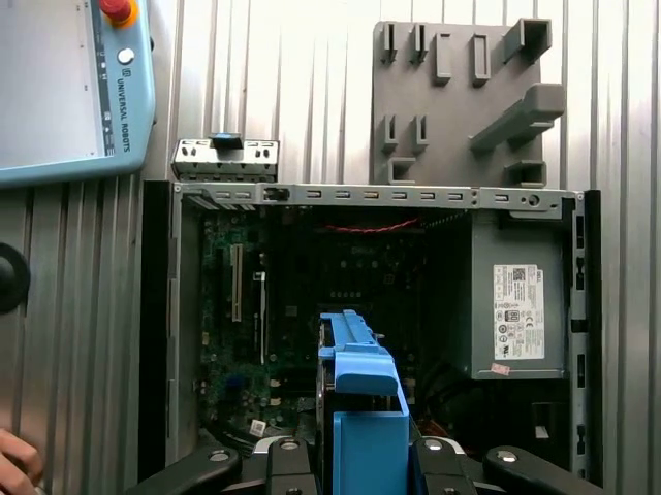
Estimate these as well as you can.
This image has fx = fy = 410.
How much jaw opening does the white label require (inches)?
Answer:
1.6
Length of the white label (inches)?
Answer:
3.0
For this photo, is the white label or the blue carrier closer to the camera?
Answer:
blue carrier
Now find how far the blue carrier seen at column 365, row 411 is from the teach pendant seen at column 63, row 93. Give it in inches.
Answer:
19.5
